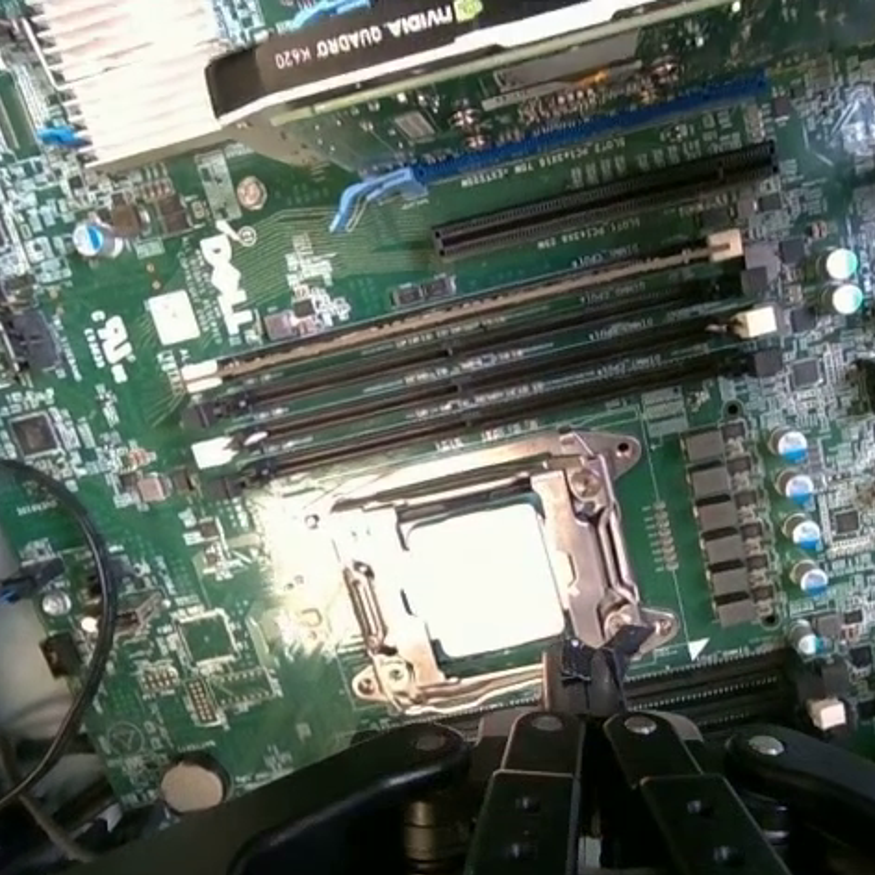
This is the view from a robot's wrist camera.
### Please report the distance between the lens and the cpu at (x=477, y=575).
~0.211 meters

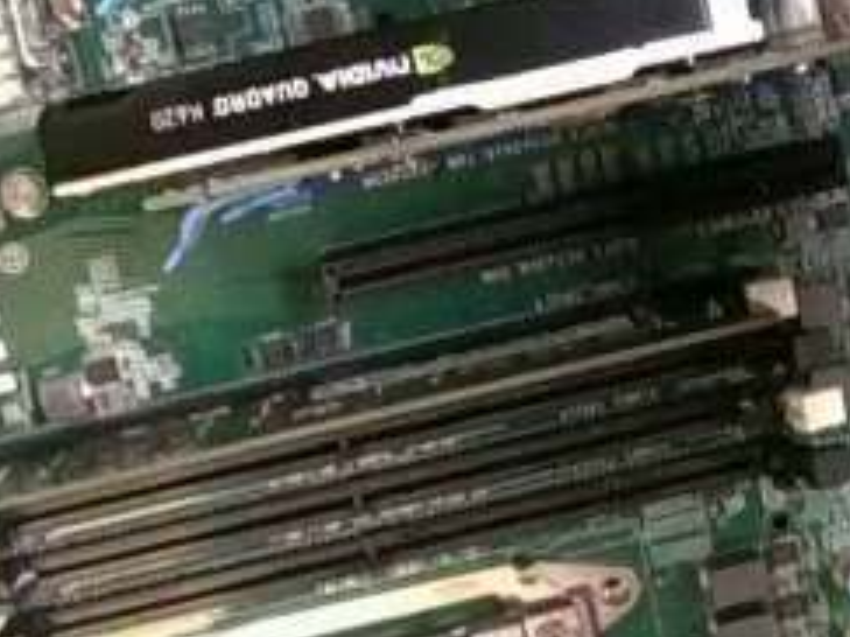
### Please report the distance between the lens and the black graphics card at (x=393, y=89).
~0.163 meters

